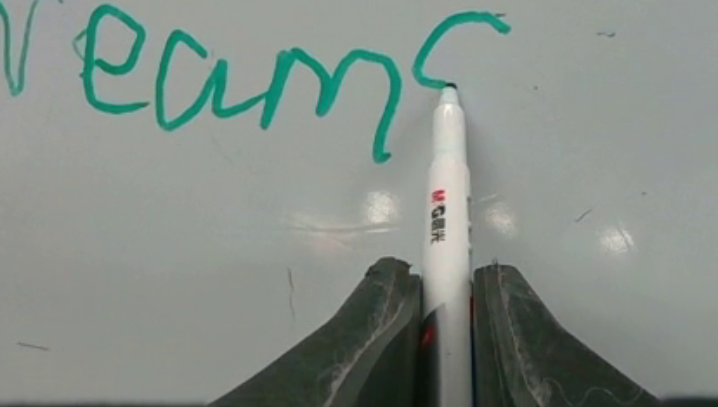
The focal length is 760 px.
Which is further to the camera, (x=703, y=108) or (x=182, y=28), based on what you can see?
(x=182, y=28)

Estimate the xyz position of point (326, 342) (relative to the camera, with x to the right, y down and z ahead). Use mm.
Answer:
(-4, 18, 99)

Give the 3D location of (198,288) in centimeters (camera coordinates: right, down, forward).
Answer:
(-4.7, 2.6, 23.7)

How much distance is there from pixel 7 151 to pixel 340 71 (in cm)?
10.6

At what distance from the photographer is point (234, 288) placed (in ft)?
0.765

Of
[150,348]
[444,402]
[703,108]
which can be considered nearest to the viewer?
[444,402]

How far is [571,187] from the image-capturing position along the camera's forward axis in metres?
0.194

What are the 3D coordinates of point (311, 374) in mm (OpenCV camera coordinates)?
(-5, 20, 88)

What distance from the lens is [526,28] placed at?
0.182 meters

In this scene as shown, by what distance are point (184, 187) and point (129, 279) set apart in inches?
1.49

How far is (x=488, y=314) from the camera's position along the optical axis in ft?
0.356

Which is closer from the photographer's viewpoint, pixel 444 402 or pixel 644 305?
pixel 444 402

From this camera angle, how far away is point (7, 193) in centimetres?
24.1

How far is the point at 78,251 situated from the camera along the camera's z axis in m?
0.243

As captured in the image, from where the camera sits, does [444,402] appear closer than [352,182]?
Yes

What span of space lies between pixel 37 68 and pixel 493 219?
0.135 meters

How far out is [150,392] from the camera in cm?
25.6

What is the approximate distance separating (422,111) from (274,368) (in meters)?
0.118

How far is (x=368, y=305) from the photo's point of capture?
0.371ft

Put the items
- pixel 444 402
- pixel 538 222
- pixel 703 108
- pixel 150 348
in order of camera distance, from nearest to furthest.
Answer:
pixel 444 402 < pixel 703 108 < pixel 538 222 < pixel 150 348

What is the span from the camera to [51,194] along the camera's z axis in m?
0.238

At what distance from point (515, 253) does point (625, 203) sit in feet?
0.108
